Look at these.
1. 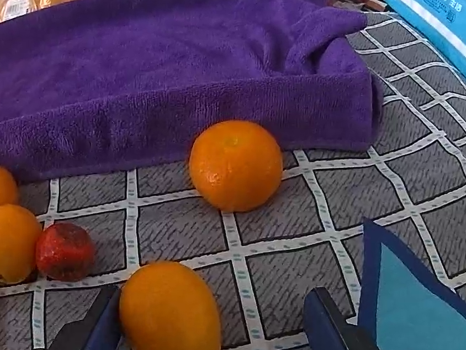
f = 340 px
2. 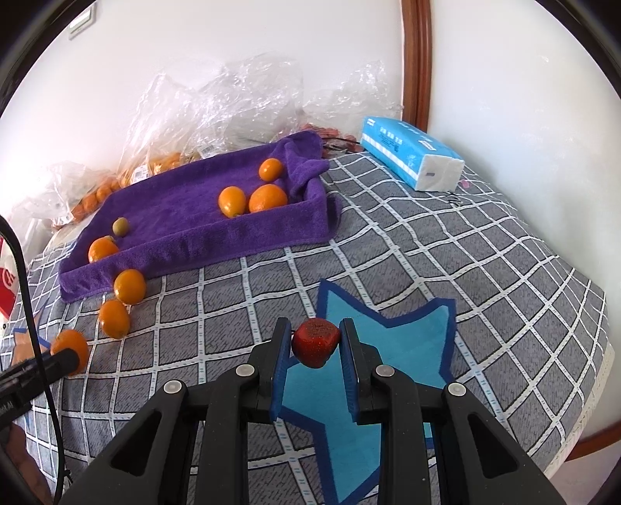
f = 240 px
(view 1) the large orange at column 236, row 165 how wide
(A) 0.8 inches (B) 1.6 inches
B
